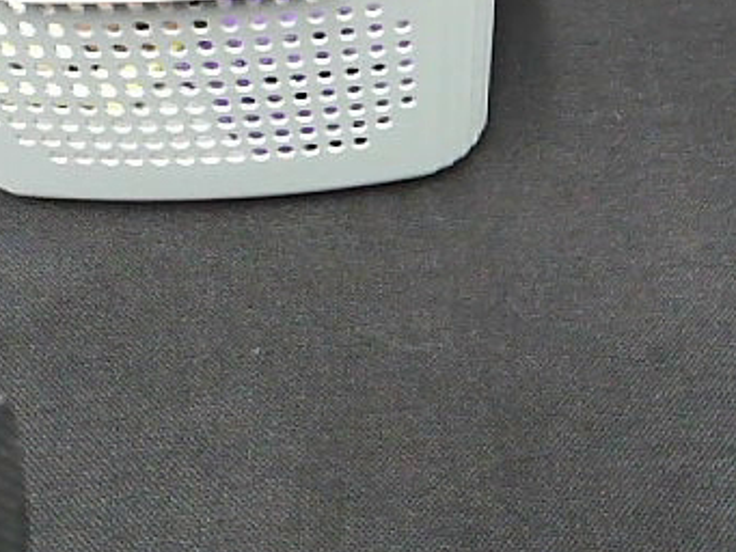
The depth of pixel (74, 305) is 43 centimeters.
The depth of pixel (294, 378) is 40 centimeters.
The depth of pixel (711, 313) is 40 centimeters.
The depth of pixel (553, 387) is 39 centimeters.
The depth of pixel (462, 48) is 39 centimeters.
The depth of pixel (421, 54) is 38 centimeters.
